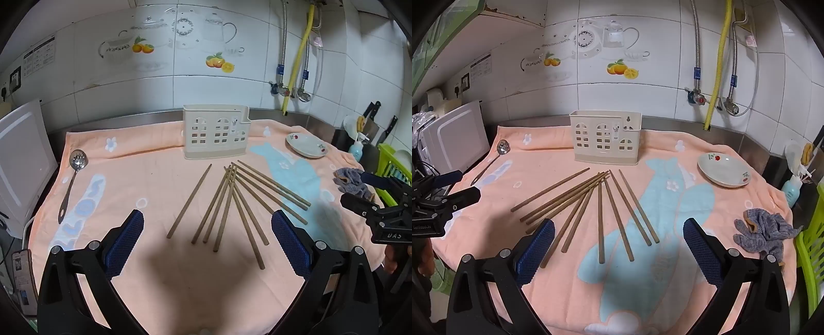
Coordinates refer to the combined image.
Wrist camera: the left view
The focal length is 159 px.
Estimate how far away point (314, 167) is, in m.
0.45
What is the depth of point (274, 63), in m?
0.47
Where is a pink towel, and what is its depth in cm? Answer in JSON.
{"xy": [160, 270], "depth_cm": 18.8}
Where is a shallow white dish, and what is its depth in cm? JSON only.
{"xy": [306, 145], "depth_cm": 56.5}
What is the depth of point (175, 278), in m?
0.18
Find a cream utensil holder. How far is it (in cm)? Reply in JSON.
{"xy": [215, 135], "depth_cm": 41.8}
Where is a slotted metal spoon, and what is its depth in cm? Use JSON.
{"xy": [75, 168], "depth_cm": 35.7}
